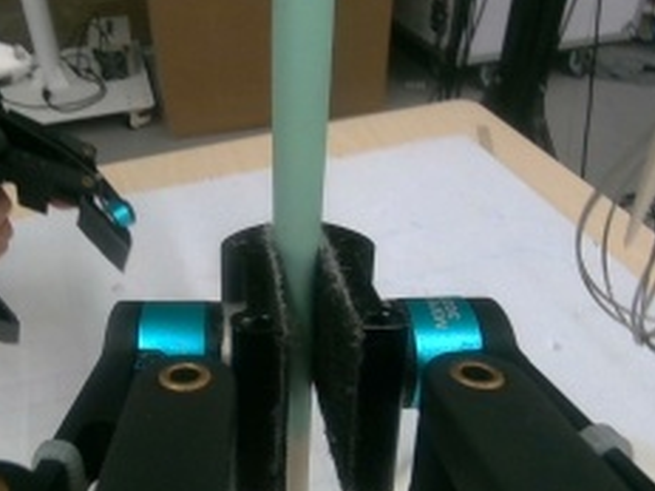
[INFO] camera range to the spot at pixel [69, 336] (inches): 16.0
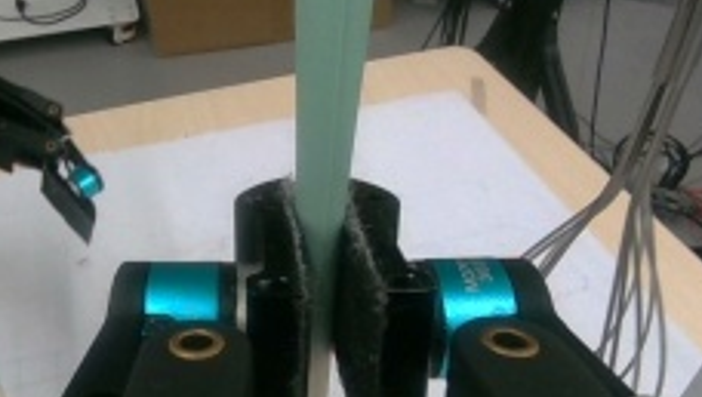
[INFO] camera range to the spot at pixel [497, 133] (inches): 23.9
